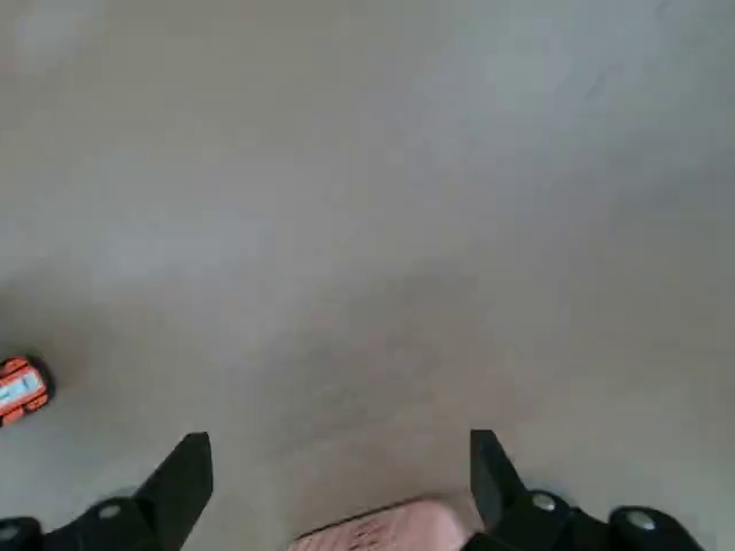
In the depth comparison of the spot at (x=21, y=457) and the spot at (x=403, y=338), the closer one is the spot at (x=403, y=338).
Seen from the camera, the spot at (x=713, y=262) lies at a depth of 42.4 cm.
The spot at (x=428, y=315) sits 48.1 cm from the camera.
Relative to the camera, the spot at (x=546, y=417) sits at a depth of 48.2 cm.
